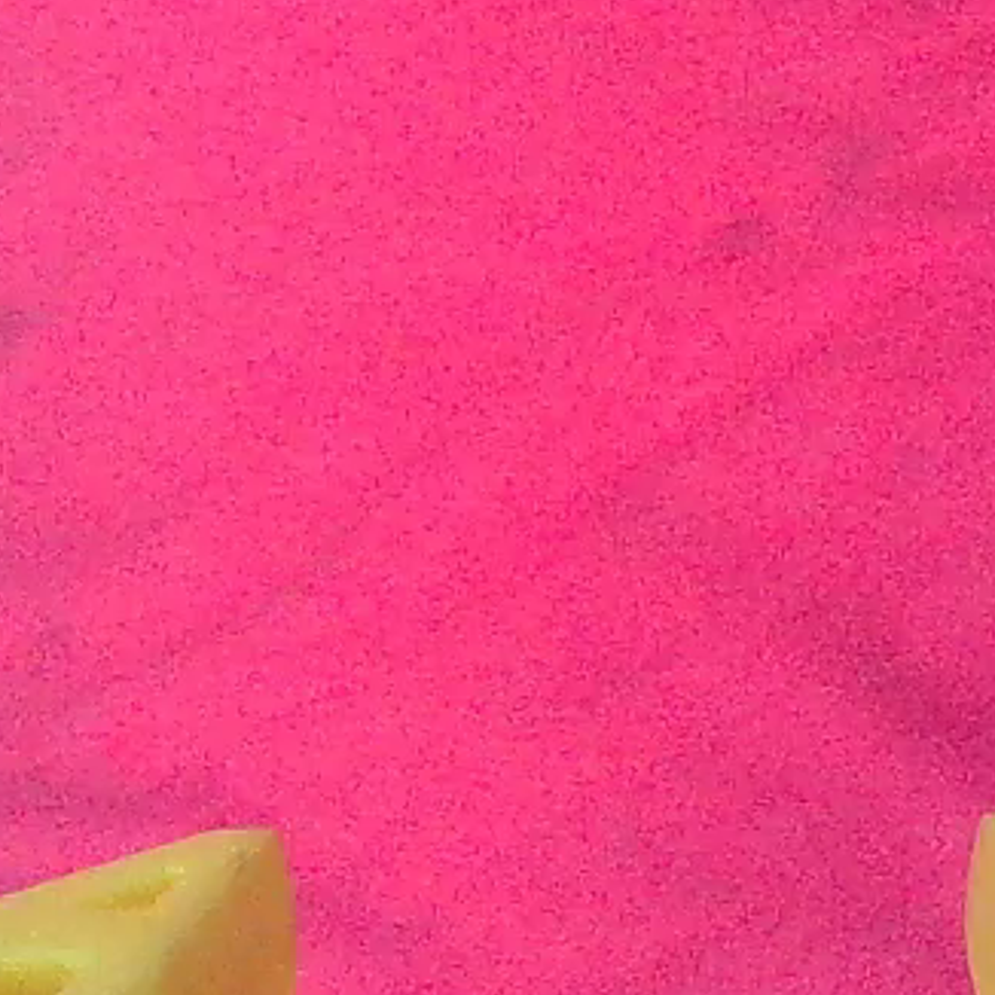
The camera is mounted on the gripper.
In the left-right direction, the cloth seen at (608, 312) is displaced from the claw by 0.2 cm left.
To be level with the cloth seen at (608, 312), the gripper must still advance 13.3 cm.
